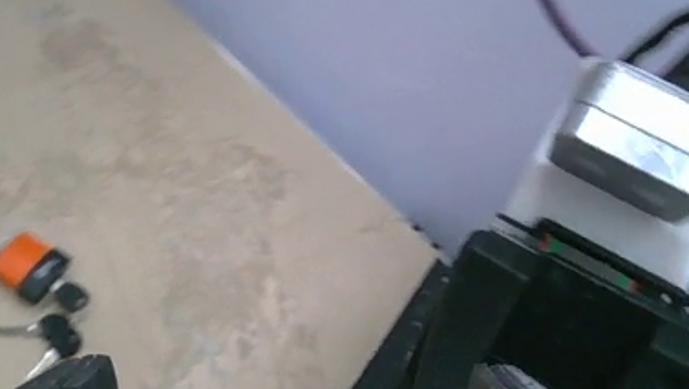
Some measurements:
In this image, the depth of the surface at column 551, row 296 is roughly 23.8 cm.
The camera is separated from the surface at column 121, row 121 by 72.7 cm.
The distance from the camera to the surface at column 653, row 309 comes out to 22.5 cm.
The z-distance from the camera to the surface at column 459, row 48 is 79.7 cm.
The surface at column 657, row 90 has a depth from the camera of 19.9 cm.
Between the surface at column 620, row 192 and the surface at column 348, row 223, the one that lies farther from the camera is the surface at column 348, row 223.
